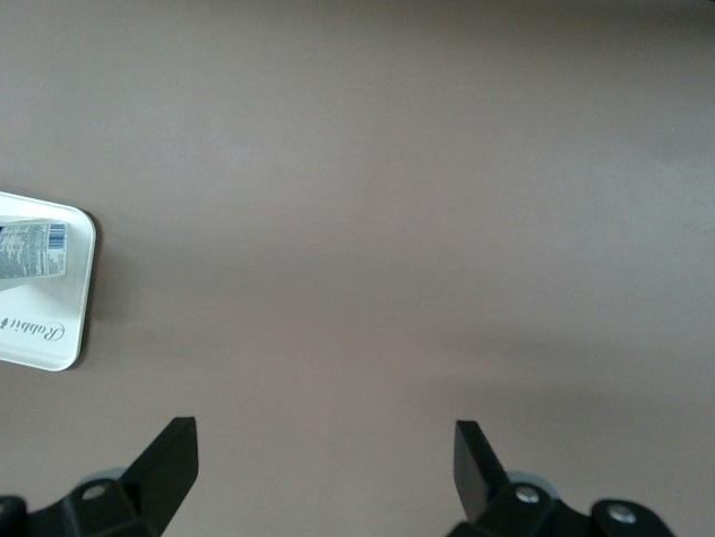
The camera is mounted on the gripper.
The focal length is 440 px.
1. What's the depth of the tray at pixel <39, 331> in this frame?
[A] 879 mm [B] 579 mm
B
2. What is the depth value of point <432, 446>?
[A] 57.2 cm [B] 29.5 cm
A
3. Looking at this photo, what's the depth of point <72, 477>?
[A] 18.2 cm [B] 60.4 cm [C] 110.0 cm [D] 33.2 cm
B
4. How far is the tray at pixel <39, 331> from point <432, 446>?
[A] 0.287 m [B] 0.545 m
B
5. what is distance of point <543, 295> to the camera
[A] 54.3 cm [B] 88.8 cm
A
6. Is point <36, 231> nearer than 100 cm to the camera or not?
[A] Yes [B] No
A
